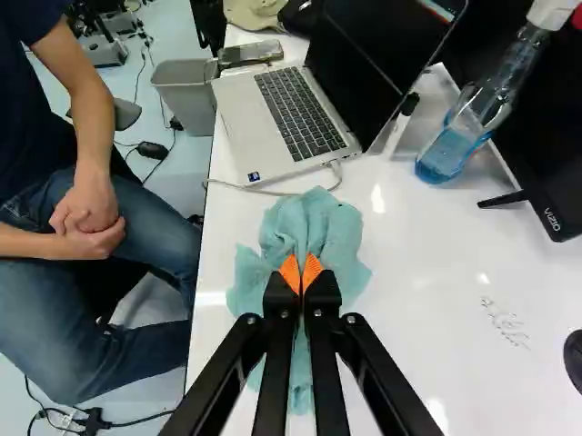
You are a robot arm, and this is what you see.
(1) How far does the dark handwriting at pixel 506,323 lie from the point of view of this shot? Answer in a sentence.
Solution: Seen from the camera, the dark handwriting at pixel 506,323 lies at a depth of 0.277 metres.
(2) Give the depth of the glossy white tabletop at pixel 428,264 relative to the camera. Answer in a sentence.
Solution: Looking through the camera, the glossy white tabletop at pixel 428,264 is about 0.313 metres away.
(3) Tell me the distance from the viewpoint to the point at 429,167. Answer in a sentence.
Solution: The range from the camera to the point at 429,167 is 0.352 metres.
(4) Can you tell how far the point at 123,349 is from the camera? Answer in a sentence.
Solution: The distance from the camera to the point at 123,349 is 0.532 metres.
